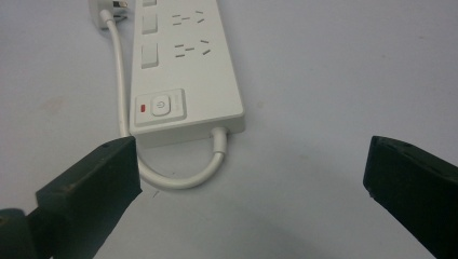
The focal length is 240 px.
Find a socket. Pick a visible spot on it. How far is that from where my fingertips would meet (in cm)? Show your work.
Where the fingertips would meet: pixel (247, 142), depth ≈ 11.2 cm
Socket: pixel (186, 99), depth ≈ 18.1 cm
Forward = object depth - fingertip depth = 18.1 - 11.2 = 6.9 cm
Right of the fingertips ≈ -4.1 cm
Down from the fingertips ≈ -2.9 cm
Distance = √(forward² + right² + down²) = √(6.9² + (-4.1)² + (-2.9)²) = 8.5 cm
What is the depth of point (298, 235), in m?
0.154
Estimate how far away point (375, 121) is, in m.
0.194
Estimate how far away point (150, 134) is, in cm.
17.3
